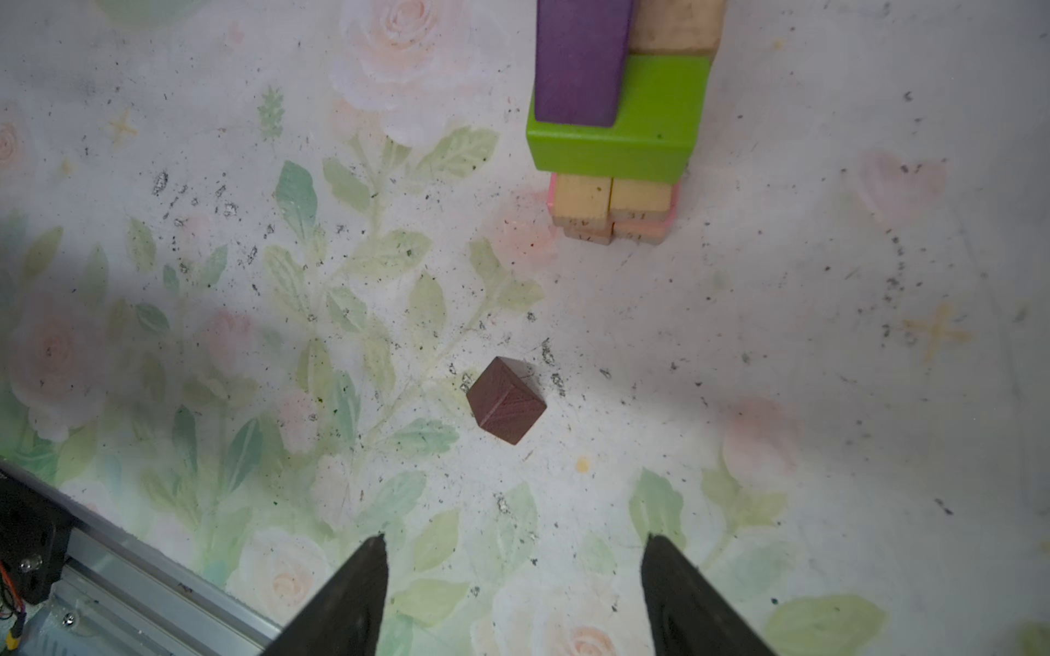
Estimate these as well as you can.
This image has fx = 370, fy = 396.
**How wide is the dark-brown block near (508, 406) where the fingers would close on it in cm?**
4.0 cm

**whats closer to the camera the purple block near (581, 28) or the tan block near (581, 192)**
The purple block

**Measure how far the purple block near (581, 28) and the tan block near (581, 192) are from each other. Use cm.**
5.6 cm

